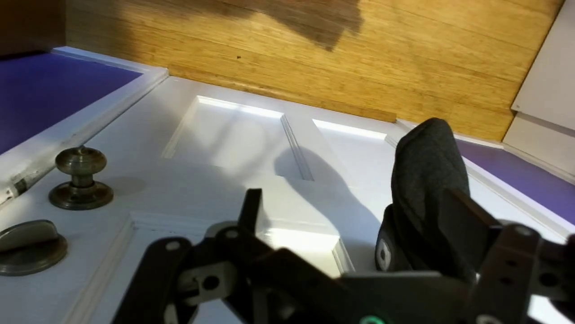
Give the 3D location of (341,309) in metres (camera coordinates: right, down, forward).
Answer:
(0.011, 0.032, 0.073)

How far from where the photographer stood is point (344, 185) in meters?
0.662

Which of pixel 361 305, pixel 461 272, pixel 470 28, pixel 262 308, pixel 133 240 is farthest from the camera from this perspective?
pixel 470 28

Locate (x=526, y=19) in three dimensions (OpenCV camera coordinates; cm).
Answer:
(95.8, -58.2, 133.9)

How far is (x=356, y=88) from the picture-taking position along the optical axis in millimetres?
1375

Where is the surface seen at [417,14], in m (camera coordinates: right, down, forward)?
(0.494, -0.574, 1.275)

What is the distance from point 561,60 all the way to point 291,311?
166.4cm

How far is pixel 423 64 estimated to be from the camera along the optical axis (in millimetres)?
1366

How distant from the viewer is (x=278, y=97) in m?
1.333

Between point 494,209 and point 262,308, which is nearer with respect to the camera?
point 262,308

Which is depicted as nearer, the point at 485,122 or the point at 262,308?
the point at 262,308

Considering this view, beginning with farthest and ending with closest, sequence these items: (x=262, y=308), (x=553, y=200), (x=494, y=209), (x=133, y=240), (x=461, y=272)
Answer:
1. (x=553, y=200)
2. (x=494, y=209)
3. (x=133, y=240)
4. (x=461, y=272)
5. (x=262, y=308)

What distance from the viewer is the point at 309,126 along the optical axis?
1.044 meters

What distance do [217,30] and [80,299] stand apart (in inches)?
43.07

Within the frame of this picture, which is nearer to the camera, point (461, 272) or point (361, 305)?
point (361, 305)

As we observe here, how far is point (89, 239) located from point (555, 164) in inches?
58.97

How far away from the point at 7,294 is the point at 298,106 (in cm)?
109.6

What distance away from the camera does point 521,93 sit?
1.450 meters

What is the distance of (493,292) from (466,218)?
64mm

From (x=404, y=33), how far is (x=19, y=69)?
1261 mm

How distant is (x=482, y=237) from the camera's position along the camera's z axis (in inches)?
4.98

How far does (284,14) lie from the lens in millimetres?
1204

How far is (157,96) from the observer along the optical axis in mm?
931
